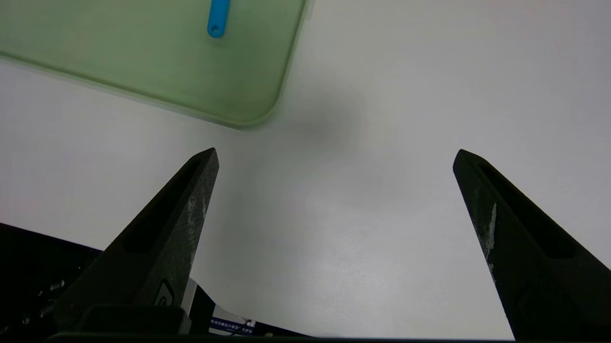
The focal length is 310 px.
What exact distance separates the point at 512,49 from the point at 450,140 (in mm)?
103

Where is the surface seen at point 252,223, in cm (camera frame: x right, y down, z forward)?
(-5.0, 4.6, 28.2)

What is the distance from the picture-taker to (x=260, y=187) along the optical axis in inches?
11.11

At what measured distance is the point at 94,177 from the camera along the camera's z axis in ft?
0.920

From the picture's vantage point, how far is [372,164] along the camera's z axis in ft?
0.928

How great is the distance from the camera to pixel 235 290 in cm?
28.3

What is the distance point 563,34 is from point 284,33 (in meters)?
0.258

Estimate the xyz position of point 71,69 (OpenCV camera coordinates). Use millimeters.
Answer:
(-214, -94, 277)

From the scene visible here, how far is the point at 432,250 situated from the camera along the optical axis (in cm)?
28.4

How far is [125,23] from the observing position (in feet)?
0.910

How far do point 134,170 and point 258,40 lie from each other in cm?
16.3

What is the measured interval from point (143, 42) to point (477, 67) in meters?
0.305

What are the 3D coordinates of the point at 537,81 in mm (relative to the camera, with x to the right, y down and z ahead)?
(213, -85, 284)

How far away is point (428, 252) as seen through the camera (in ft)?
0.930

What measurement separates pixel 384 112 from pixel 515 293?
22.2cm

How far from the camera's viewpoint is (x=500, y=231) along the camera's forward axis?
0.281ft

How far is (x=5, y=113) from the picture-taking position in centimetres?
27.9

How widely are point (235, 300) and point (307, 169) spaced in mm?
137
